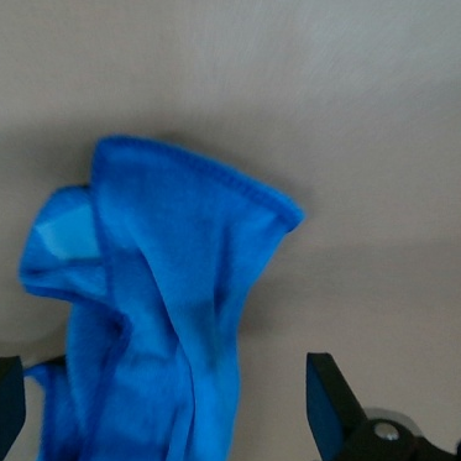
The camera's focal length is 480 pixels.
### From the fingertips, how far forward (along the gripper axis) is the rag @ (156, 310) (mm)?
About 40 mm, forward only.

